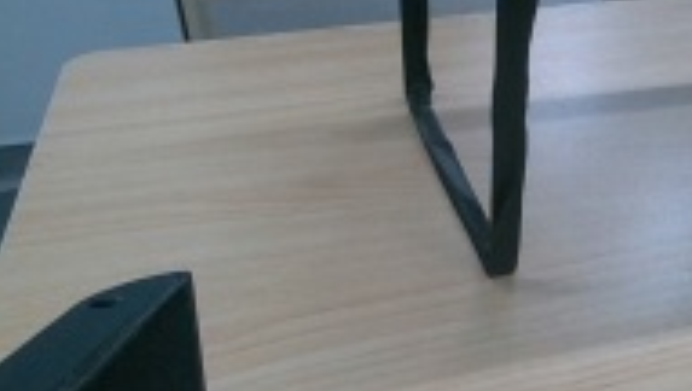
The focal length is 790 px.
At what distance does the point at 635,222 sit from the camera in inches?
12.91

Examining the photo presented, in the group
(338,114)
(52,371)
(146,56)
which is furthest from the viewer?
(146,56)

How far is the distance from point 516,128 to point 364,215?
109 mm

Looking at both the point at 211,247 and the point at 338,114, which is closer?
the point at 211,247

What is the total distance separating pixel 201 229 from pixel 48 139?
13.7 centimetres

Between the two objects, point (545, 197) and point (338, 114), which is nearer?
point (545, 197)

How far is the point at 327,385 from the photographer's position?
260 millimetres

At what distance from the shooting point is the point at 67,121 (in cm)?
46.5

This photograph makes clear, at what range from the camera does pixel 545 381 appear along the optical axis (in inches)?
9.82

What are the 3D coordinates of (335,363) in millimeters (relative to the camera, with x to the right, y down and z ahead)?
(-3, 58, 269)

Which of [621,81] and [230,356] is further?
[621,81]

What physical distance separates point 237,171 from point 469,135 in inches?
4.67

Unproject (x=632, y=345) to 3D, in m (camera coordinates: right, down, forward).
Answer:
(0.099, 0.052, 0.260)

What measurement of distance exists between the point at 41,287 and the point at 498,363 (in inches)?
7.11

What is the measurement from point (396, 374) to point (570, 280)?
8.3 centimetres

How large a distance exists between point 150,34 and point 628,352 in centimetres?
149.8

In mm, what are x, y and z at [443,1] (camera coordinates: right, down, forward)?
(223, -431, 1781)

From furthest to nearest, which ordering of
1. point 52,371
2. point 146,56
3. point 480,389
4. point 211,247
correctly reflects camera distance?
1. point 146,56
2. point 211,247
3. point 480,389
4. point 52,371

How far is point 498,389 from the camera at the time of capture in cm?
25.0

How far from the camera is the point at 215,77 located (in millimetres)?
513

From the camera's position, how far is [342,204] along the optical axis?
0.363 meters

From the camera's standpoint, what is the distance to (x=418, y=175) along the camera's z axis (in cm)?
38.1

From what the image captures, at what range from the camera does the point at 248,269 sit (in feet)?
1.060
